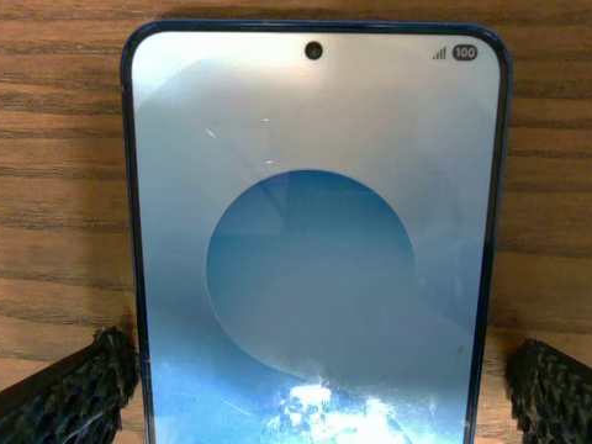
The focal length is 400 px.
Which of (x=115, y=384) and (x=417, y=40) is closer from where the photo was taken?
(x=417, y=40)

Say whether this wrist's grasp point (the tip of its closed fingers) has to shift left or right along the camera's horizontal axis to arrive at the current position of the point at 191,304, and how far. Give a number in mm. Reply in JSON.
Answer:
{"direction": "left", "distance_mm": 28}

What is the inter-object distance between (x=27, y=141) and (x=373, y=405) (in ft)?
0.317

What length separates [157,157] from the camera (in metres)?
0.083

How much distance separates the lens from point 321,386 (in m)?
0.090

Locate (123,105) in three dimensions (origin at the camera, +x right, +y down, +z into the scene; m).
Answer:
(-0.034, -0.023, 0.082)

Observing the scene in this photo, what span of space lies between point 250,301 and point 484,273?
5.1 centimetres

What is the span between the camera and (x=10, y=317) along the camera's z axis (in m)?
0.099

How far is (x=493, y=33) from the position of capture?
75mm

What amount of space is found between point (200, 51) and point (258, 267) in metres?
0.044

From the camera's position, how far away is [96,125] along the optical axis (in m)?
0.089

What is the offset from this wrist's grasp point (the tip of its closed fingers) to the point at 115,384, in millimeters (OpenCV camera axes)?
(-48, 5, 2)

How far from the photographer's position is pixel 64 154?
0.091 meters

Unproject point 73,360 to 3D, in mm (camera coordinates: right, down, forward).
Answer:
(-45, 28, 83)

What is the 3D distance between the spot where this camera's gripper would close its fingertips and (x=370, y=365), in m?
0.013

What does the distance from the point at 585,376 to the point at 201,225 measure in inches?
3.17

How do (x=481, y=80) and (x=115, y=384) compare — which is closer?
(x=481, y=80)

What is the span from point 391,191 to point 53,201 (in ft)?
0.245

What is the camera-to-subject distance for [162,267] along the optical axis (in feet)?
0.288

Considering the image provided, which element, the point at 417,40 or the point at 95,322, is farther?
the point at 95,322

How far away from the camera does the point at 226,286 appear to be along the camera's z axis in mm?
87

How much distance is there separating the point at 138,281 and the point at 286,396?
0.137 feet

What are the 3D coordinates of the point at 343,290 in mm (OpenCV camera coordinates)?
(10, 15, 86)

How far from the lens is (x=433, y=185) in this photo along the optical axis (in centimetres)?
8.0
